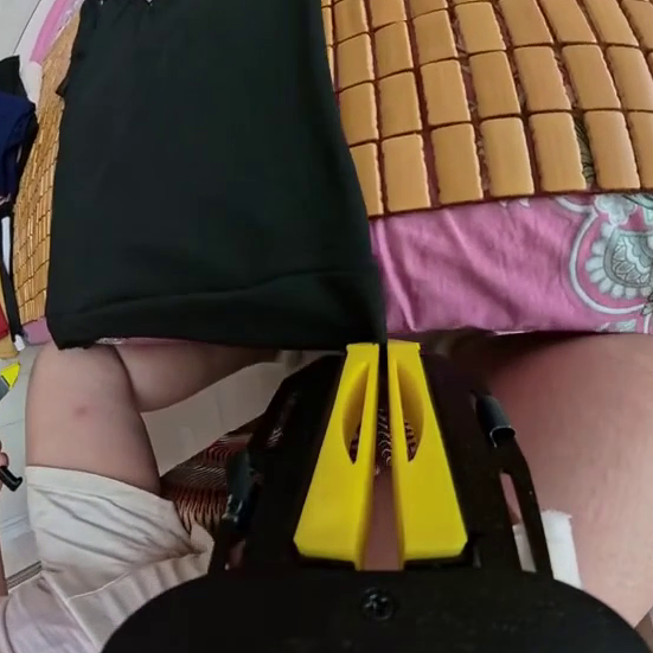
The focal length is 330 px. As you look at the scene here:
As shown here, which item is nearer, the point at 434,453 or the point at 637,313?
the point at 434,453

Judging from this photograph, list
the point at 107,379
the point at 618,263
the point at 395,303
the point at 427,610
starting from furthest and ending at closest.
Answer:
the point at 107,379 > the point at 395,303 > the point at 618,263 > the point at 427,610

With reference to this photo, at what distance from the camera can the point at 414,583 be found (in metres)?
0.043

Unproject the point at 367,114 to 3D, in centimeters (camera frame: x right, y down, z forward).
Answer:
(2.1, -12.7, 17.6)

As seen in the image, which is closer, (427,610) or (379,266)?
(427,610)

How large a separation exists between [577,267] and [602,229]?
0.081 ft

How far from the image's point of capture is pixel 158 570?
263 millimetres

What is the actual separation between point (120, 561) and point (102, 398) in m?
0.248

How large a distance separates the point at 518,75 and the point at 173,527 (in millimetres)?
532

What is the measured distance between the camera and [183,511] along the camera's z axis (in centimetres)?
36.5

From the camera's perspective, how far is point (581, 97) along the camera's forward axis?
4.53 inches

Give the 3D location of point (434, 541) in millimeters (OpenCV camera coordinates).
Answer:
(20, 42, 53)

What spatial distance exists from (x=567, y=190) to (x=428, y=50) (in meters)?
0.117

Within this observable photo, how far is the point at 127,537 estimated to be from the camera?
305mm

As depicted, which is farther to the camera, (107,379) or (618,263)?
(107,379)

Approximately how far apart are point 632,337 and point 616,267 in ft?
0.157

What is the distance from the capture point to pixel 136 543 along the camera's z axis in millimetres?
304

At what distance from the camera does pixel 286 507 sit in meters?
0.064

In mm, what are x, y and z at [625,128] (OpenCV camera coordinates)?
(145, -105, 105)

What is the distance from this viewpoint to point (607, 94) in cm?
10.7

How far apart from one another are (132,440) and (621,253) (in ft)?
1.854

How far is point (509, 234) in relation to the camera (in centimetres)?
15.1

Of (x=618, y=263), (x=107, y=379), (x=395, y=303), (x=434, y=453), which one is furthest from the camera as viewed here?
(x=107, y=379)
